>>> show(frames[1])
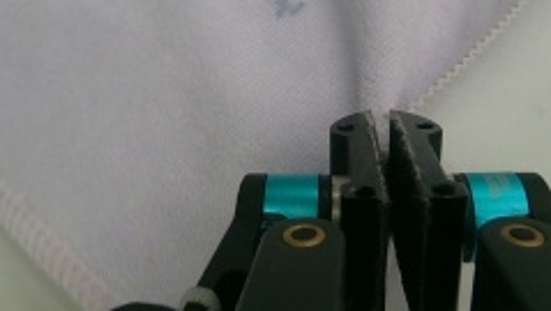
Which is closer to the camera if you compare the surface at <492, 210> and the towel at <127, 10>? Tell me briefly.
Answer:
Pretty sure it's the surface at <492, 210>.
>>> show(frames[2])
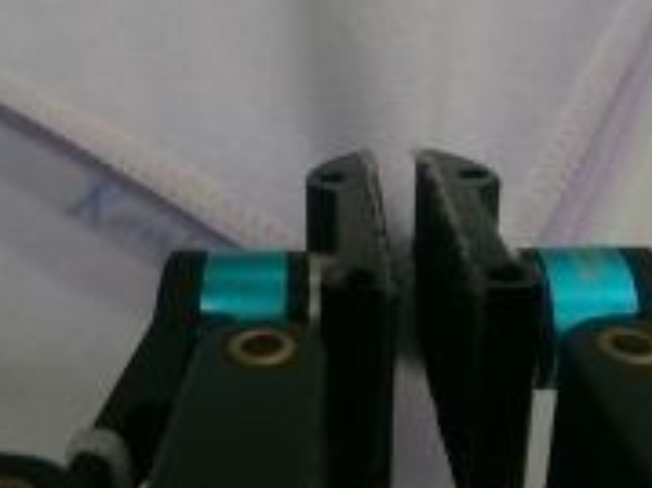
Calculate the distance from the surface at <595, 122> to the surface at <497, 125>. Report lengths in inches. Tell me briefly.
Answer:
It's about 0.8 inches.
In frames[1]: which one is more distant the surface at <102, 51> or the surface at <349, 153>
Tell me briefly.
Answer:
The surface at <102, 51> is further.
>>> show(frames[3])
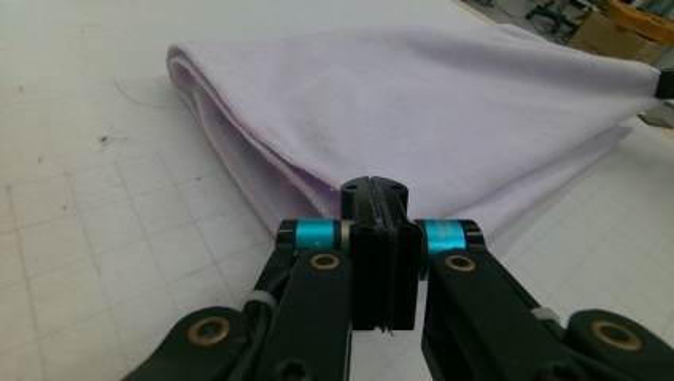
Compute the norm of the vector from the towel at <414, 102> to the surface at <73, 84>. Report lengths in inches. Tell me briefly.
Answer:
approx 8.2 inches
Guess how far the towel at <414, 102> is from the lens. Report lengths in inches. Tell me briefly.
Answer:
9.6 inches.
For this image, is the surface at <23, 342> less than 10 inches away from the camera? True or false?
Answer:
true
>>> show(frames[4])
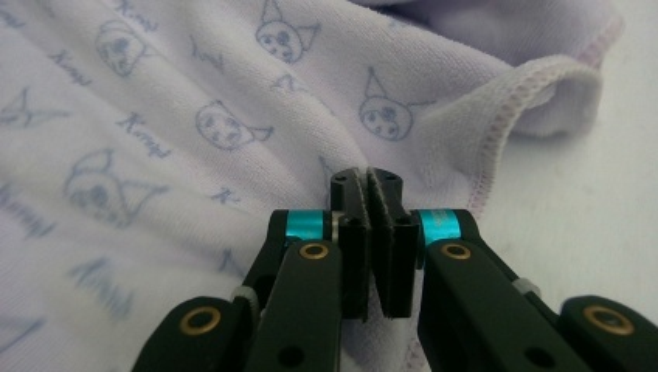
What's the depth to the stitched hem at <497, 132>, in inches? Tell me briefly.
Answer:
The stitched hem at <497, 132> sits about 3.4 inches away.
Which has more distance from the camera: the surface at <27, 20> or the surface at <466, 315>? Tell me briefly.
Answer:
It would be the surface at <27, 20>.
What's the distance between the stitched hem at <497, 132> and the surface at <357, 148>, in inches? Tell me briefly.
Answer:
The distance is about 1.6 inches.
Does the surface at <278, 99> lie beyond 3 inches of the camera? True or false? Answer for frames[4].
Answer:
true
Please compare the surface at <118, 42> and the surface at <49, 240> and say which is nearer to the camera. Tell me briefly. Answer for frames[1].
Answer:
The surface at <49, 240>, by the look of it.
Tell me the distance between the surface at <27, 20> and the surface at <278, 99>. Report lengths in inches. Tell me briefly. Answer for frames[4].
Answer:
Straight line: 5.7 inches.
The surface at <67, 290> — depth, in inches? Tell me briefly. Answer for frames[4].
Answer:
Depth: 3.8 inches.
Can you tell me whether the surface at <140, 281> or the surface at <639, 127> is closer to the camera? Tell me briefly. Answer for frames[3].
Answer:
The nearer one is the surface at <140, 281>.
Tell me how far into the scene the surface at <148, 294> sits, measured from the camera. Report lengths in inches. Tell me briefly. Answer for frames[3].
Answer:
Roughly 5.0 inches.
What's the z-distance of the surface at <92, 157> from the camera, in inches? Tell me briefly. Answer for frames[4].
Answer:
That's 4.3 inches.
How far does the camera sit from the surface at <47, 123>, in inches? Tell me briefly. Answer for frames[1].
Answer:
Roughly 5.1 inches.
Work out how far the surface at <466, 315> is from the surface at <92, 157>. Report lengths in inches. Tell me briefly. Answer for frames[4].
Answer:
4.6 inches
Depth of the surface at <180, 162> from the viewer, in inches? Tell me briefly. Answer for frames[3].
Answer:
The depth is 6.8 inches.
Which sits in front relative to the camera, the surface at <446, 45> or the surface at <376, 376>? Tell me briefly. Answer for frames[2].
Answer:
Closer: the surface at <376, 376>
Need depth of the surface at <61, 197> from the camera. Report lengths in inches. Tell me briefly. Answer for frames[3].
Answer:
Depth: 5.6 inches.
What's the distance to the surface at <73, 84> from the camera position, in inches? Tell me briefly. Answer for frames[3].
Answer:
About 7.5 inches.
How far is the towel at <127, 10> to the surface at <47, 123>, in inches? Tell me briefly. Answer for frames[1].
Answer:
I get 1.6 inches.
